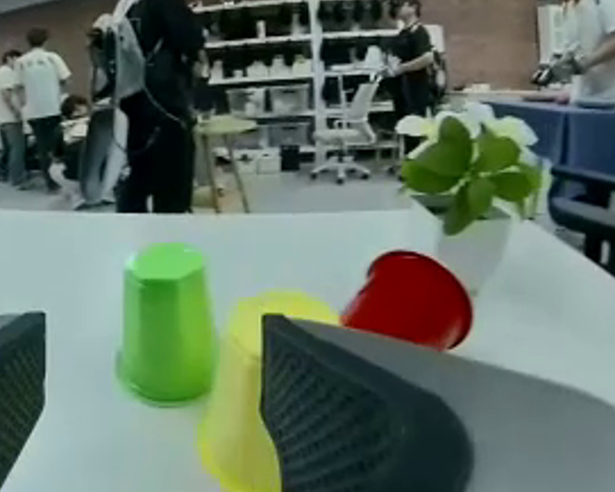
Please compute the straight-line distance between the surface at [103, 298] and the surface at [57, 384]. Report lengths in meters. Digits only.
0.104
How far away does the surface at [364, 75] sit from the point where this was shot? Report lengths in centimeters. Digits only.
375.7
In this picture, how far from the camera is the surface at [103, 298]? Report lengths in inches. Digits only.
10.6
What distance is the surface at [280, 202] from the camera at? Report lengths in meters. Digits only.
2.801
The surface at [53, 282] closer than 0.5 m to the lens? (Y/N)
Y
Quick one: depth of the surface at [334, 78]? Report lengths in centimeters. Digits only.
368.2
